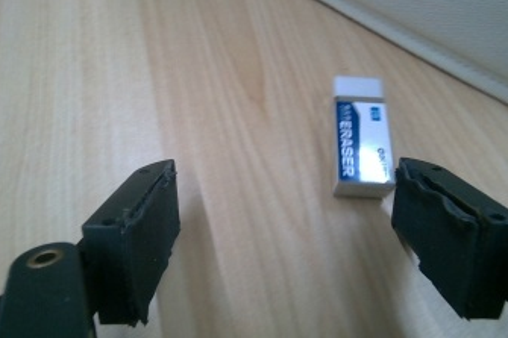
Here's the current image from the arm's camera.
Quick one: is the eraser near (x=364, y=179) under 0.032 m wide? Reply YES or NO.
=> YES
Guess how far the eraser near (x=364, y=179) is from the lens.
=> Looks like 3.9 in.
